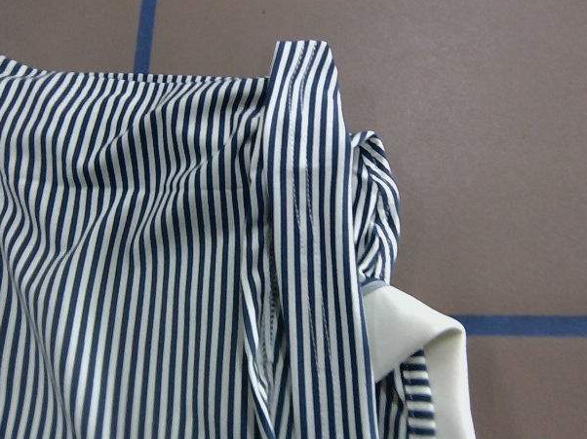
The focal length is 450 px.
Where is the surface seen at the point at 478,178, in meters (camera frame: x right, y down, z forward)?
(0.102, -0.023, 0.249)

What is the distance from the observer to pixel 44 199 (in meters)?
0.248

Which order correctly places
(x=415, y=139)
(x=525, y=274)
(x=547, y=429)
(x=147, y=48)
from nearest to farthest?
(x=547, y=429) < (x=525, y=274) < (x=415, y=139) < (x=147, y=48)

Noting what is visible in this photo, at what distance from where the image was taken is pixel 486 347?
0.224 metres

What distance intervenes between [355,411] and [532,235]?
131 mm

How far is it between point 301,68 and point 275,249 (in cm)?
10.6

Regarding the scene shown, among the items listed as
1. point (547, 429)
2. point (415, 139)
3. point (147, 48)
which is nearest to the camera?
point (547, 429)

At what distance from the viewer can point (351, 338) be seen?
209 mm

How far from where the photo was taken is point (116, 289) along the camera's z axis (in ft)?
0.774

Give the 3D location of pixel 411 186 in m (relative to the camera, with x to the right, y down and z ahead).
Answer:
(0.066, -0.018, 0.250)

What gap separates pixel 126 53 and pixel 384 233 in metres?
0.198

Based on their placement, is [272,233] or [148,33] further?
[148,33]

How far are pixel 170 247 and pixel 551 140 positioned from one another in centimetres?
21.9

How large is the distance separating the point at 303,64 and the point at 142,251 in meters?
0.137

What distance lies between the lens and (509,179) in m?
0.248

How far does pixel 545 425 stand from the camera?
0.213m

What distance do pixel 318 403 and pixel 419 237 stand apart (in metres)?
0.100

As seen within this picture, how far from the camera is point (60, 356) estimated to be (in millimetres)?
225

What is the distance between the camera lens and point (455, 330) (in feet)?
0.688

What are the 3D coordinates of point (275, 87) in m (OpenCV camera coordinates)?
(-0.010, -0.073, 0.247)

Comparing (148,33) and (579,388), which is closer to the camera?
(579,388)

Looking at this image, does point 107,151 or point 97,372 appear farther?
point 107,151

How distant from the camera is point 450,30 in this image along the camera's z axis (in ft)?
0.908
